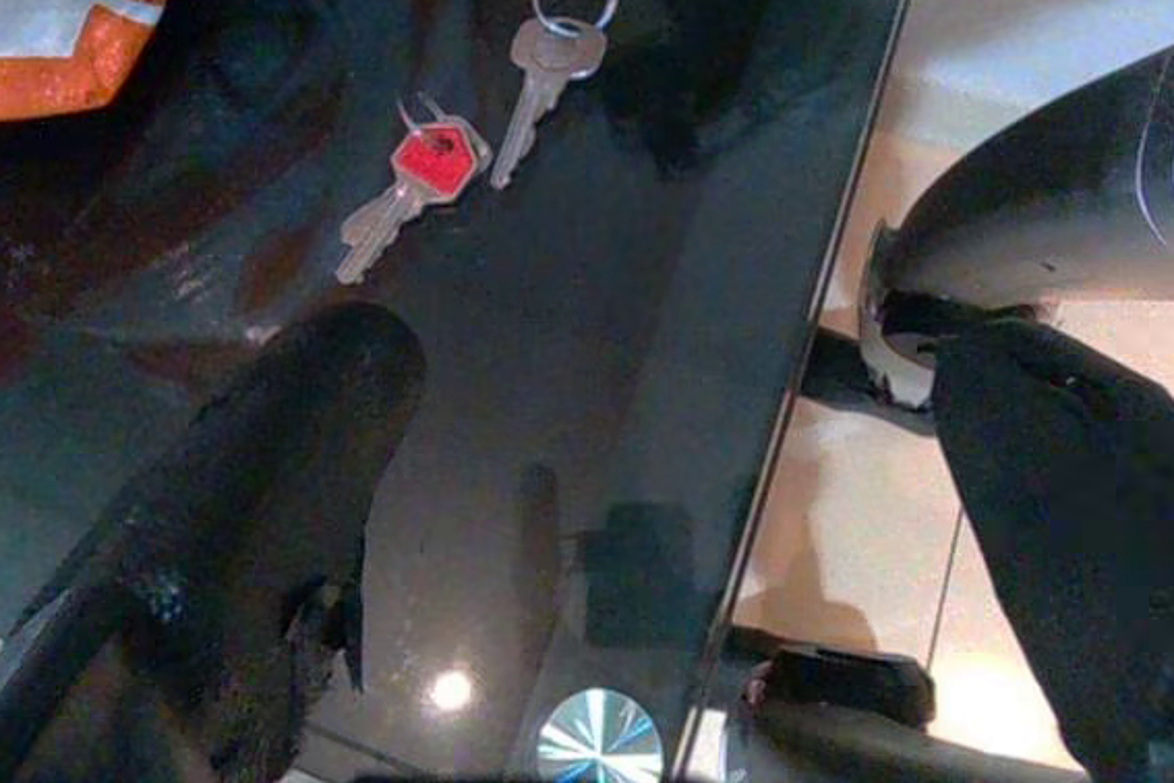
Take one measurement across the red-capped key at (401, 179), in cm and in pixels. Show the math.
True span ~ 4.7 cm
Edges: (344, 241), (458, 119)
Apparent span = sqrt((458 - 344)**2 + (241 - 119)**2) = 167 px
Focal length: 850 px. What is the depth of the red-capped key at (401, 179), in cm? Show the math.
Distance = focal length * true span / apparent span = 850 * 4.7 / 167 = 23.9 cm
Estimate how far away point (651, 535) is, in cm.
22.4
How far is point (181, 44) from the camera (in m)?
0.26
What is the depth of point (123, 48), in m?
0.24
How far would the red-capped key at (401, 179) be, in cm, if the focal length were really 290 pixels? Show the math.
Distance = focal length * true span / apparent span = 290 * 4.7 / 167 = 8.2 cm
